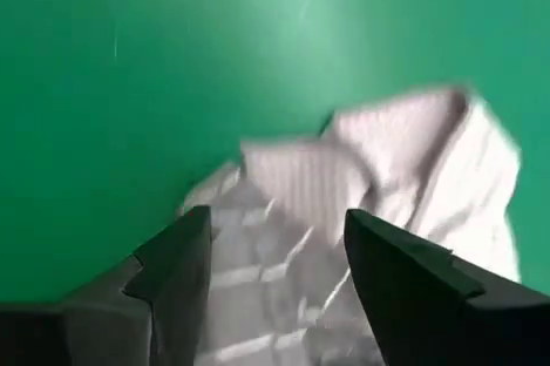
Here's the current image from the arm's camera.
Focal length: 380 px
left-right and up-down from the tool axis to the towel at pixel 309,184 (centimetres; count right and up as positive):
(+3, -5)
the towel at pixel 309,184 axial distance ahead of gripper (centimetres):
14
